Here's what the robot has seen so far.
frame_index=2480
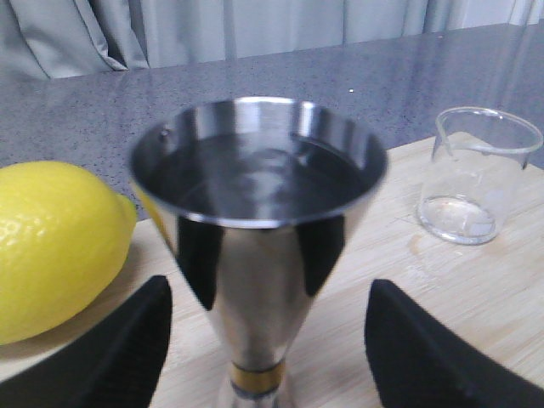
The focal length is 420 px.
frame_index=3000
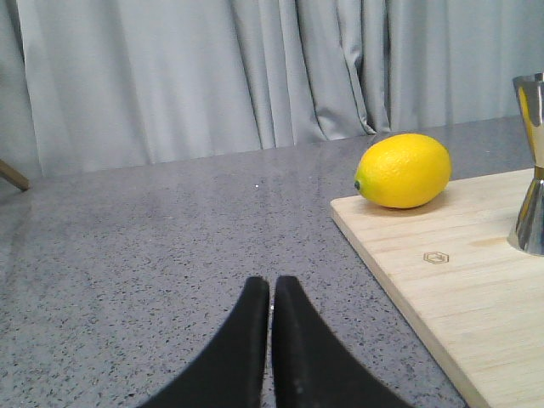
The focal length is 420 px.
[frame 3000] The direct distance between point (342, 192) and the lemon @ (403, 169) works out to 15.2 cm.
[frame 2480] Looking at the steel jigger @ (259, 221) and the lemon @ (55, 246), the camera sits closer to the steel jigger.
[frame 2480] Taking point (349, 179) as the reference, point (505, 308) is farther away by 11.2 cm.
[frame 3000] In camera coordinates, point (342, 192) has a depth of 49.4 cm.
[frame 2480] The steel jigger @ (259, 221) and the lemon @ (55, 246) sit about 12.0 cm from each other.
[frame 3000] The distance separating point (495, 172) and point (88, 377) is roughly 46.8 cm.
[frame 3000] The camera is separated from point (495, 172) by 50.0 cm.
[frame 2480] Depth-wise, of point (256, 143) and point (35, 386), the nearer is point (35, 386).
